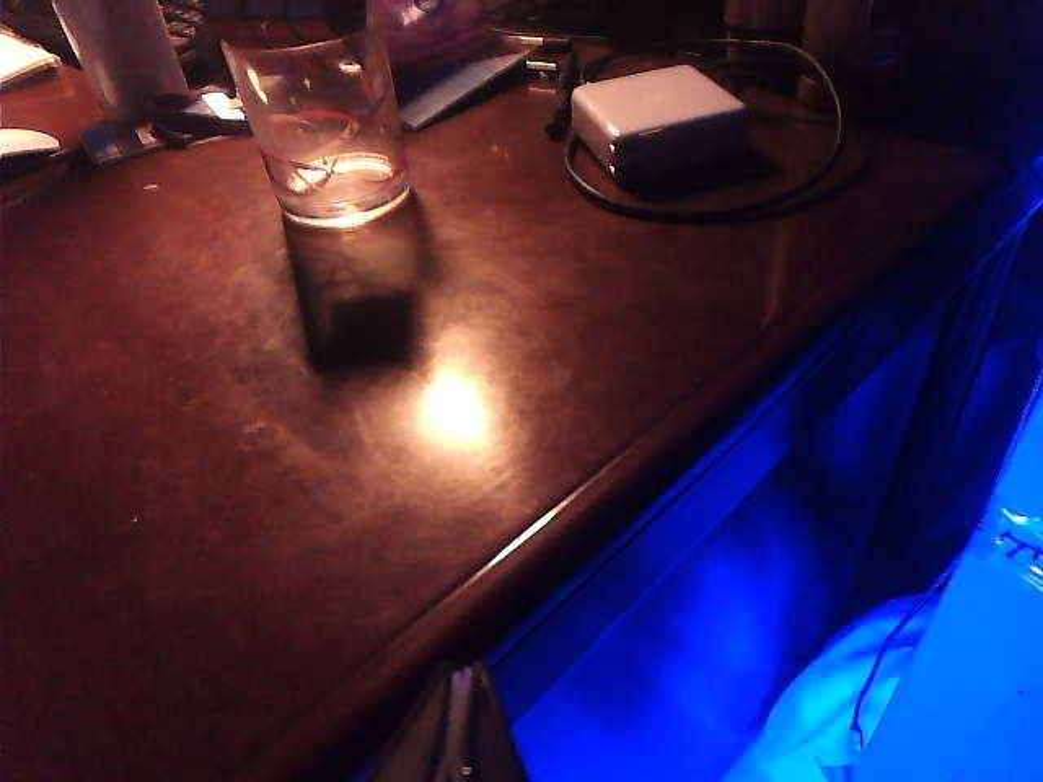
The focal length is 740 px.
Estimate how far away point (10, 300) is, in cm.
36.7
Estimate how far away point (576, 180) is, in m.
0.411
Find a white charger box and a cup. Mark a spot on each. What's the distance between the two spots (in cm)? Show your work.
White charger box: pixel (649, 123), depth ≈ 39.7 cm
Cup: pixel (320, 105), depth ≈ 36.1 cm
Gap across the image ≈ 16.5 cm
Depth gap = 39.7 - 36.1 = 3.6 cm
Total distance = √(gap across the image² + depth gap²) = √(16.5² + 3.6²) = 16.9 cm
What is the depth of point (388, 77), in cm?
38.7
